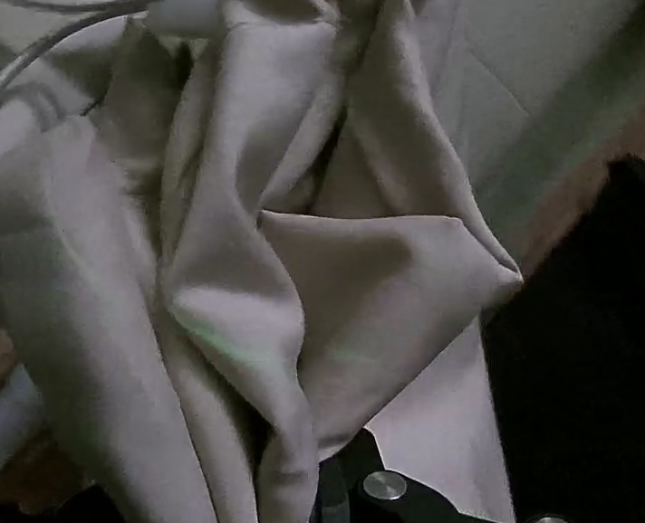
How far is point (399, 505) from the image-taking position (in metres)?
0.076

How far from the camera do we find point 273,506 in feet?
0.243

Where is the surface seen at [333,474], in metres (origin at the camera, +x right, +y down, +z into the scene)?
(0.002, 0.033, 0.084)

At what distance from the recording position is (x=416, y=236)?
0.091 m

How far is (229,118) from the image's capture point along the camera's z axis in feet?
0.266

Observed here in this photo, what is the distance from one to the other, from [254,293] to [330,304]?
1.4 cm

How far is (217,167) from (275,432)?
38 millimetres

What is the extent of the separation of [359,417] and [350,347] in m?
0.011

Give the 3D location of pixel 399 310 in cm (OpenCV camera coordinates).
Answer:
(1.2, 0.8, 9.0)

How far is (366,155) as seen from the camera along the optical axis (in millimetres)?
100

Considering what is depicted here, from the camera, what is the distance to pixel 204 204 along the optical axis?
78 mm

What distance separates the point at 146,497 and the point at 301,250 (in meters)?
0.044

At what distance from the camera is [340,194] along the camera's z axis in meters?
0.101

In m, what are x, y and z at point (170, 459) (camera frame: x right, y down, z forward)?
(-0.019, 0.025, 0.068)

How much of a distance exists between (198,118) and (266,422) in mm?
46

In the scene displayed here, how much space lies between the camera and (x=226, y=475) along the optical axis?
2.84 inches

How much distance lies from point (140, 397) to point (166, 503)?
0.56 inches

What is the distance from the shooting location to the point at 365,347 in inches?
3.49
